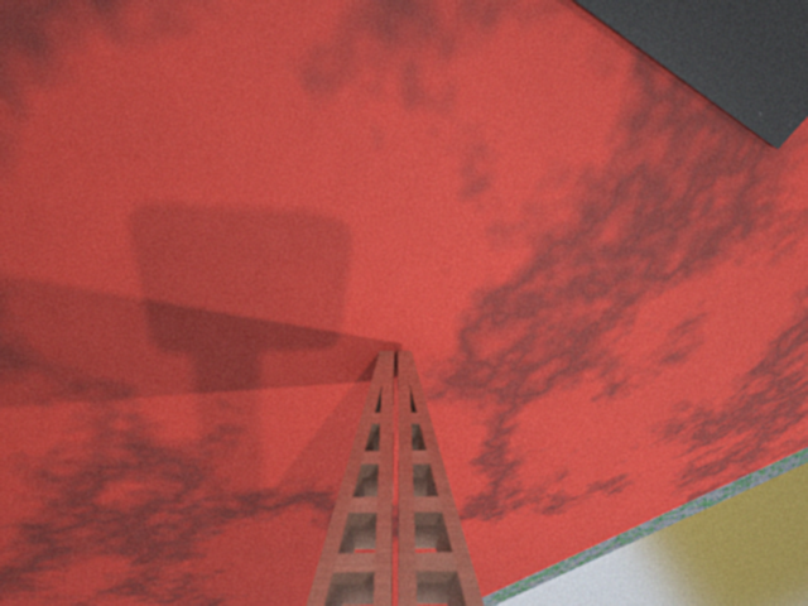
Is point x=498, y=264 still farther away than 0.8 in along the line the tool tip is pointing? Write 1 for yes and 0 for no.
0

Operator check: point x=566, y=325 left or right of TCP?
right

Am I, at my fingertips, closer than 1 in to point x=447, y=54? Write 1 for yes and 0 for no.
0

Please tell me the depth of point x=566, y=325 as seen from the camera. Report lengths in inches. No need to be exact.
6 in

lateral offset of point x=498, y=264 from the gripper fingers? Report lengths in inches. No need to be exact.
1 in to the right

